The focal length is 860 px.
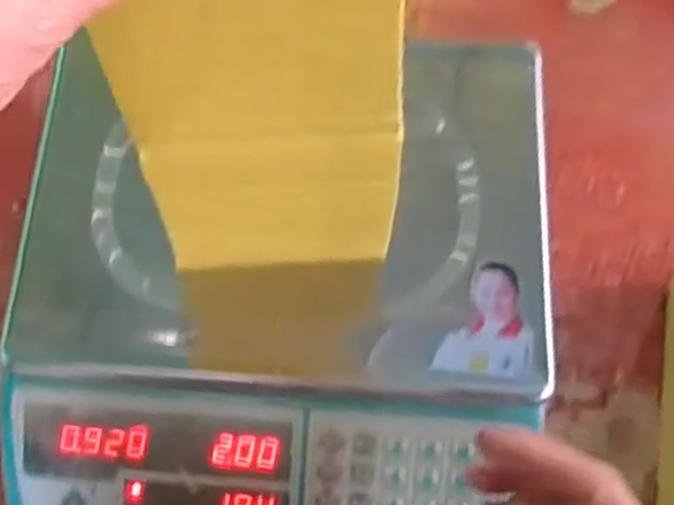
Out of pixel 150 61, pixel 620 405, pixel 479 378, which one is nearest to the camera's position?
pixel 150 61

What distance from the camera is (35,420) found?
46.0cm

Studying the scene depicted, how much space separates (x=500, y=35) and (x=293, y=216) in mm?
327

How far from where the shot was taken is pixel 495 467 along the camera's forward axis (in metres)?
0.37

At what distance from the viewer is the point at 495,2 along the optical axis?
68.3 centimetres

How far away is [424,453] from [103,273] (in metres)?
0.21

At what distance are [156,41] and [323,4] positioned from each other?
6.3cm

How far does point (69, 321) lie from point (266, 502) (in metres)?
0.15

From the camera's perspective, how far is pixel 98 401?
0.47 metres

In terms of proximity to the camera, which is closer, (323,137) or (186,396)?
(323,137)

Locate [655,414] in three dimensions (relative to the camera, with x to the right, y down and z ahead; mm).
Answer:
(202, 104, 553)

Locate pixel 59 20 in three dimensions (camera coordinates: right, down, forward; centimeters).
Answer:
(-7.0, -5.8, 21.6)

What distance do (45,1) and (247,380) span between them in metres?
0.29

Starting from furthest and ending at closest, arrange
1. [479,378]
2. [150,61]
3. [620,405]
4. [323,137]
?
[620,405] → [479,378] → [323,137] → [150,61]

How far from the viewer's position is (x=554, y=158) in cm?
62.7

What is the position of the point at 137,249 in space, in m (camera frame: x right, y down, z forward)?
(-0.116, -0.001, 0.490)

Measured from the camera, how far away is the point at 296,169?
388mm

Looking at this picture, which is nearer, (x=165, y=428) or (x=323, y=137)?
(x=323, y=137)

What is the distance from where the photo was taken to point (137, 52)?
32.2cm

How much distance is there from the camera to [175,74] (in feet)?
1.09

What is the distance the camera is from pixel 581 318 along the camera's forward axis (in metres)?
0.58

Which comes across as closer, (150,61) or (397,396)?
(150,61)

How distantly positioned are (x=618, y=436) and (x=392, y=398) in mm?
177
